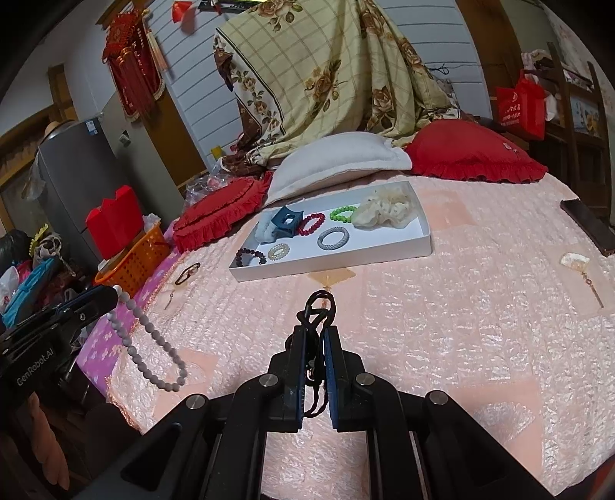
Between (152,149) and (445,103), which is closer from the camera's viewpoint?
(445,103)

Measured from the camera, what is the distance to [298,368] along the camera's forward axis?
84mm

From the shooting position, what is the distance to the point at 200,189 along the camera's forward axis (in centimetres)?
103.9

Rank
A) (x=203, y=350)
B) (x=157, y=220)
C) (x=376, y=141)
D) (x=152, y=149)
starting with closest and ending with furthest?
1. (x=203, y=350)
2. (x=376, y=141)
3. (x=157, y=220)
4. (x=152, y=149)

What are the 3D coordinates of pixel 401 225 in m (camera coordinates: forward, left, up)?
(0.367, -0.153, 0.080)

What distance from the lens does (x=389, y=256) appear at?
31.6 cm

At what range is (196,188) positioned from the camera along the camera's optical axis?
1024 millimetres

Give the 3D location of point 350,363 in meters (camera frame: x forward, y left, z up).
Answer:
(0.090, -0.017, -0.037)

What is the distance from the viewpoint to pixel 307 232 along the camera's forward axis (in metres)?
0.452

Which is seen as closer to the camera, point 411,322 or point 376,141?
point 411,322

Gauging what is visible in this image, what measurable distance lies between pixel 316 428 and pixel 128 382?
37.6cm

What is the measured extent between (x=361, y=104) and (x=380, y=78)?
16.4 cm

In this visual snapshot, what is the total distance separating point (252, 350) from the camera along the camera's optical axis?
0.289 metres

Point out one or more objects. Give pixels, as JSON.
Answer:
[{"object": "black twisted cord", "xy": [319, 308]}]

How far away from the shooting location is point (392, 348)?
0.740ft

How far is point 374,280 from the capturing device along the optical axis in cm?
30.8

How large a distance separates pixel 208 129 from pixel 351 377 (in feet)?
5.187

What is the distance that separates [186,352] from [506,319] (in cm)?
43.9
